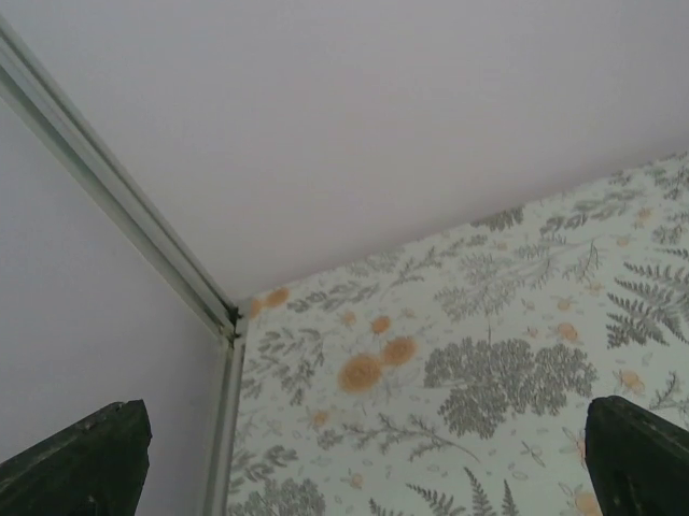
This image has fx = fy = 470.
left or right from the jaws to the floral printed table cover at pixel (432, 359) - Right
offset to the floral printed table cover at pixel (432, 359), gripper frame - Right by 60 mm / down by 177 mm / forward by 254 mm
